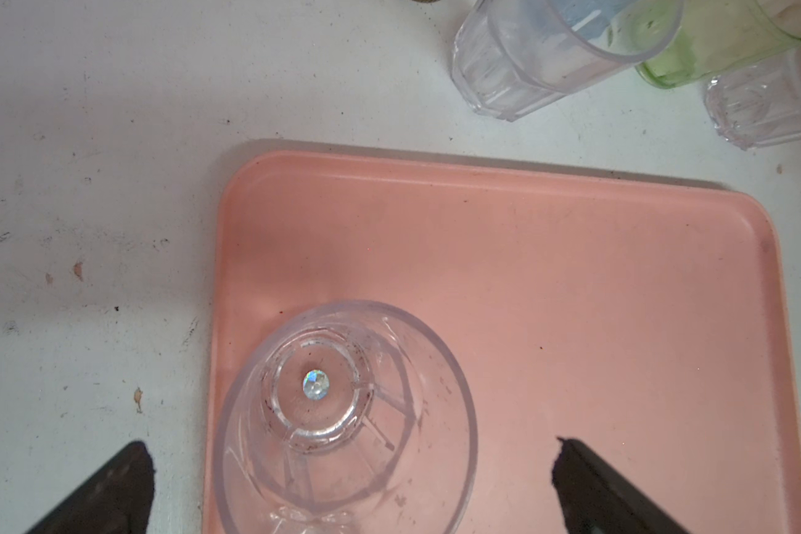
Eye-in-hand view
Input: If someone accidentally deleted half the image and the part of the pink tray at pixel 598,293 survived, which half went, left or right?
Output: left
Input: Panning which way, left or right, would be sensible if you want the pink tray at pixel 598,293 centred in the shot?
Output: right
